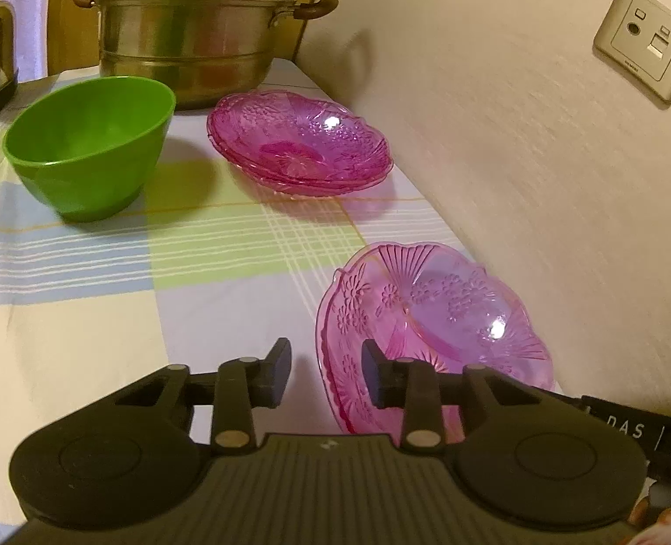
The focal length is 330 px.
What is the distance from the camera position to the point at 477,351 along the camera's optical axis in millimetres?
231

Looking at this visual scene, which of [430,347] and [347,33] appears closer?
[430,347]

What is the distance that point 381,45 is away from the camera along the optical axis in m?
0.377

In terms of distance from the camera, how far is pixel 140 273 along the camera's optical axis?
0.642 feet

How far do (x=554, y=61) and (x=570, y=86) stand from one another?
1.15 inches

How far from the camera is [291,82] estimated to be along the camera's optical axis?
480mm

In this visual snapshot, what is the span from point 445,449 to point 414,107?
392mm

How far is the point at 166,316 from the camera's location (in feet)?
0.605

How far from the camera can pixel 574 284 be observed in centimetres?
23.4

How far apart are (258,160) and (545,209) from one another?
0.271 m

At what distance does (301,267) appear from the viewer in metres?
0.243

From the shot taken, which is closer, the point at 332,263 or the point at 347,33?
the point at 332,263

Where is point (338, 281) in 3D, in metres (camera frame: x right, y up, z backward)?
(0.002, -0.005, -0.187)

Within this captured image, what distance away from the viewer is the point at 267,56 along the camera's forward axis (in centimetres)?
35.2

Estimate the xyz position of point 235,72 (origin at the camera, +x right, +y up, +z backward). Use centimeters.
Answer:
(-11.9, 24.0, -32.7)

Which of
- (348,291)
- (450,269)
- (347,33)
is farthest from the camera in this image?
(347,33)

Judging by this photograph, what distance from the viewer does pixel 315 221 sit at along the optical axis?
11.01 inches

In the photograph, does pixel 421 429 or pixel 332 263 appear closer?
pixel 421 429

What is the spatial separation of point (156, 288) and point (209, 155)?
16.4 centimetres

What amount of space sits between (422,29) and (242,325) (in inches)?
15.40

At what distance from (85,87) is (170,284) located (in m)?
0.215

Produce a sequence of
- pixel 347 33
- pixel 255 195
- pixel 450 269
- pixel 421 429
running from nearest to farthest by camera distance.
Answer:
pixel 421 429 < pixel 450 269 < pixel 255 195 < pixel 347 33

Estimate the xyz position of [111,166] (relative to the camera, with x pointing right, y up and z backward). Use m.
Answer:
(-0.141, 0.066, -0.163)
